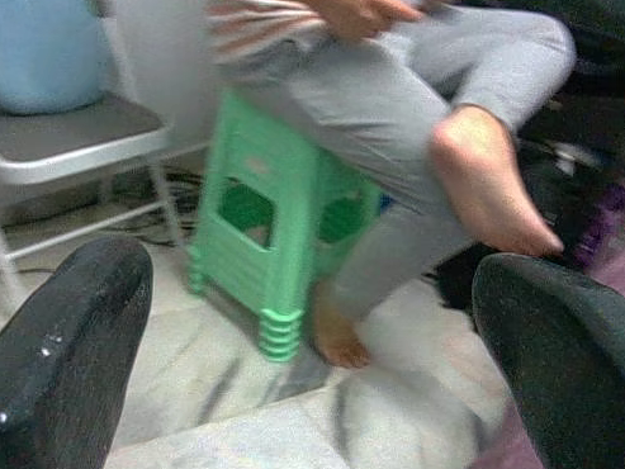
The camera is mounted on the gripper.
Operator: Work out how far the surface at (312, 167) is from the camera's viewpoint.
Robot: 35.4 inches.
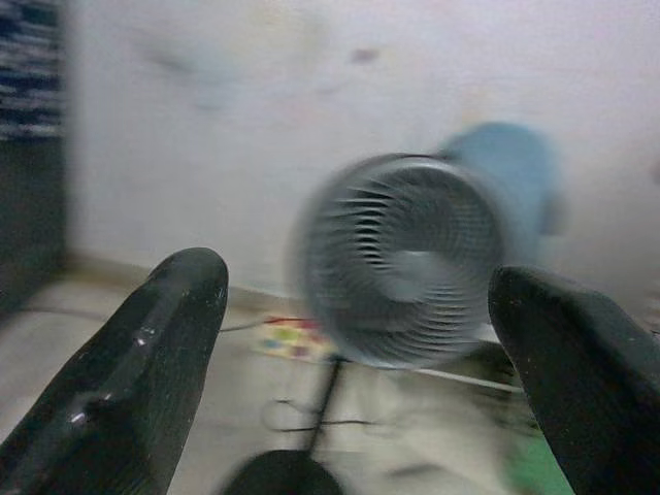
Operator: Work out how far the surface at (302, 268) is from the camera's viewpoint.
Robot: 18.4 inches.
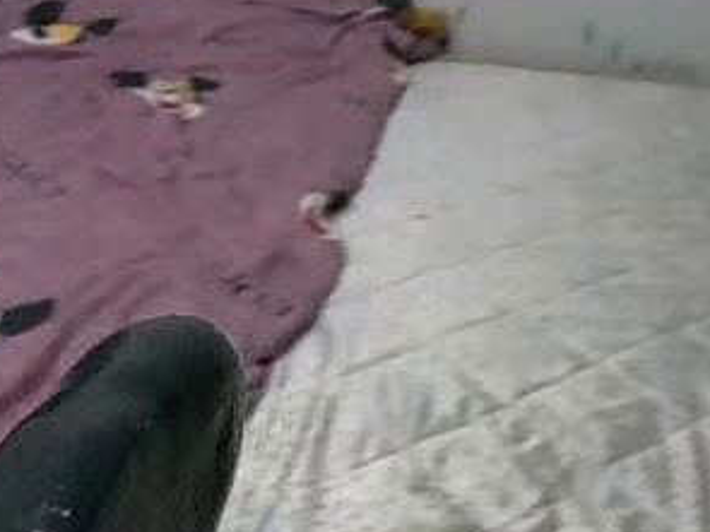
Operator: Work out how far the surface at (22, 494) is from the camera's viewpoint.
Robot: 2.7 inches.
